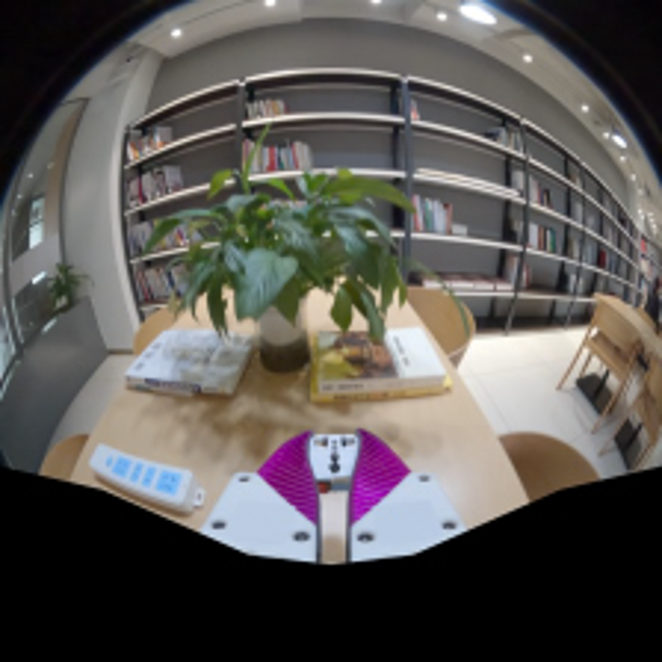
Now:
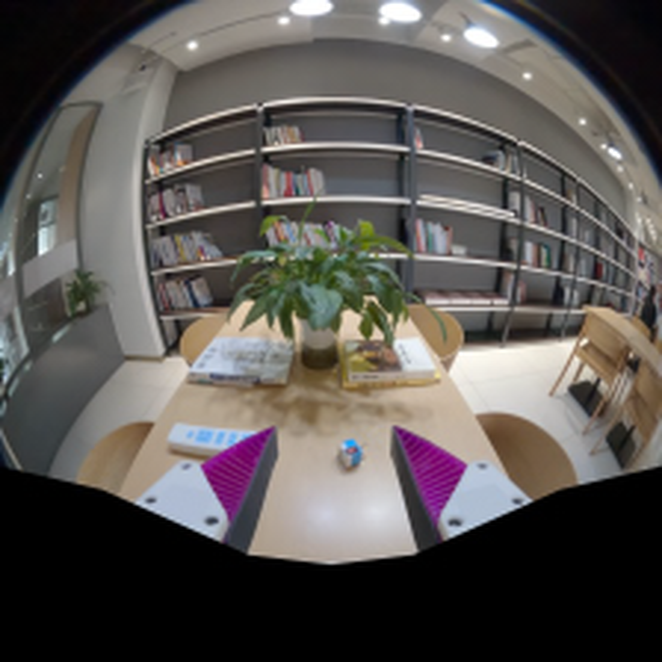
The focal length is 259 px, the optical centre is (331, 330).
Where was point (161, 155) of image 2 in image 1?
[140, 139]
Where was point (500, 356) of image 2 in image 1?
[505, 345]
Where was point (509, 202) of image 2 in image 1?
[513, 181]
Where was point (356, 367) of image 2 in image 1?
[329, 372]
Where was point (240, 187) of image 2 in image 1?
[221, 166]
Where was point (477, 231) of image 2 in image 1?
[479, 211]
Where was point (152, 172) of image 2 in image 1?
[131, 157]
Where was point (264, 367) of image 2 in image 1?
[207, 371]
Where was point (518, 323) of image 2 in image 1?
[522, 310]
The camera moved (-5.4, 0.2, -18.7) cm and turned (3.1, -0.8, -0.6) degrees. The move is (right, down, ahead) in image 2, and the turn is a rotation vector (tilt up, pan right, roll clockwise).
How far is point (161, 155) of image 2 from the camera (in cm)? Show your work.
Match in image 1: (140, 139)
Lens distortion: too large to triangulate
Estimated depth ≈ 147.9 cm
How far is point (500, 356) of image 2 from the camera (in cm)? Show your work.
Match in image 1: (505, 345)
Lens distortion: too large to triangulate
Estimated depth ≈ 201.1 cm
